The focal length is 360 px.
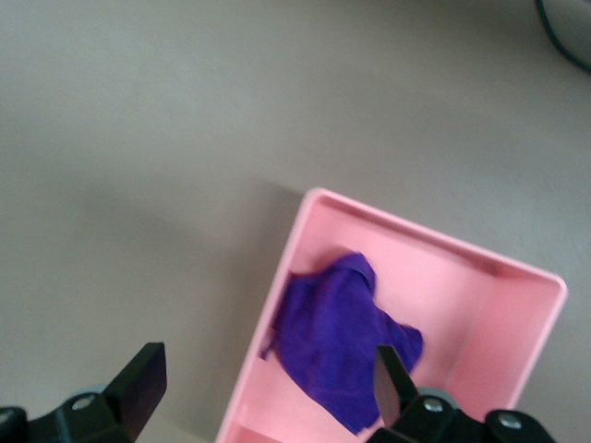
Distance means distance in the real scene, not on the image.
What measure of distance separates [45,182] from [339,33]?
0.396 metres

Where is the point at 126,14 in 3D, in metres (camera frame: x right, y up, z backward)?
(-0.200, 0.244, -0.414)

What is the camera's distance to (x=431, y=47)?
0.396 meters

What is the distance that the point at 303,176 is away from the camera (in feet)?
1.370

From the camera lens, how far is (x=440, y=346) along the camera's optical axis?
1.387ft

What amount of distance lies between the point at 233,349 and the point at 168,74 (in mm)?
340

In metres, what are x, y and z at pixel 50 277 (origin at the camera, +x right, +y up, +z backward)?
(-0.313, -0.069, -0.448)

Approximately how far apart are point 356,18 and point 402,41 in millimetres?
57

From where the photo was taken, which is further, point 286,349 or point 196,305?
point 196,305

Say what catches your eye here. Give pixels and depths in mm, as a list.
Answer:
- cloth (341, 338): 395 mm
- pink bin (389, 217): 312 mm

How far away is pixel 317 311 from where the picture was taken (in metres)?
0.388

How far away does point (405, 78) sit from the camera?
40.1 cm

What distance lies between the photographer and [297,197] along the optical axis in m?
0.420

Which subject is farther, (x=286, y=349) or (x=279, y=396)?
(x=279, y=396)

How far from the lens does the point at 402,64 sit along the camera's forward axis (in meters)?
0.400

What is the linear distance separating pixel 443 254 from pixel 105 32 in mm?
474

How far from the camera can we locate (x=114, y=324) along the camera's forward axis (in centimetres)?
44.9

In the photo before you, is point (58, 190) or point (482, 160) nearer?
point (482, 160)
